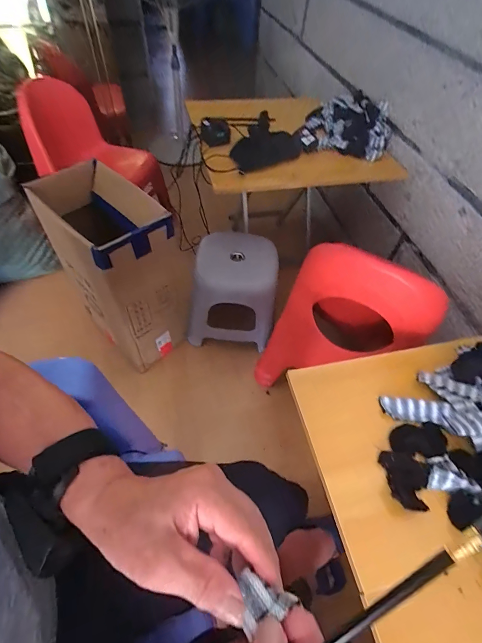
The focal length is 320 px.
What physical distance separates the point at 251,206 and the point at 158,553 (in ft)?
4.757

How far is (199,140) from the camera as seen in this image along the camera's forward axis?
1080 mm

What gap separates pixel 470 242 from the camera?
0.863 m

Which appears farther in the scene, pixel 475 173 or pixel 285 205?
pixel 285 205

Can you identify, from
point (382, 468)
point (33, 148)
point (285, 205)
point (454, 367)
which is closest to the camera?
point (382, 468)

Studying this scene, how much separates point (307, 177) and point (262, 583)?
0.979 metres

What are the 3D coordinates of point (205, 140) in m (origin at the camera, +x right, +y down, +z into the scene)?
(-0.117, -0.595, 1.064)

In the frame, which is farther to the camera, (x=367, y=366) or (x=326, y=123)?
(x=326, y=123)

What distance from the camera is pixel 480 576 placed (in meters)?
0.394

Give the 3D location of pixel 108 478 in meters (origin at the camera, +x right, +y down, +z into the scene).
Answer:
(-0.097, 0.115, 0.236)

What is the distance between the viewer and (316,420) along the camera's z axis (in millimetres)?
499

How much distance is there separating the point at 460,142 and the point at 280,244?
0.936 m

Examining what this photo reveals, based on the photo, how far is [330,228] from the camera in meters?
1.325

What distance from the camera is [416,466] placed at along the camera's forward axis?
456 millimetres

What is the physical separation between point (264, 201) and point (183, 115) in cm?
96.9

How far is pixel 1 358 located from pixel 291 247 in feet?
5.081

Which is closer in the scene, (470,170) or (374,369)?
(374,369)

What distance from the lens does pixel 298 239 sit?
1650mm

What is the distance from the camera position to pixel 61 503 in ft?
0.749

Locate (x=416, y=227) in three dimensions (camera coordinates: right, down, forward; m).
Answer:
(0.571, -0.305, 1.045)

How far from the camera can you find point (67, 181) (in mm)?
923

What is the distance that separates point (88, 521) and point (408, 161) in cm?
127.0

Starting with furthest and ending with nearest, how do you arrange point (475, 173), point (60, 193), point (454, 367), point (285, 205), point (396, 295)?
1. point (285, 205)
2. point (60, 193)
3. point (475, 173)
4. point (396, 295)
5. point (454, 367)
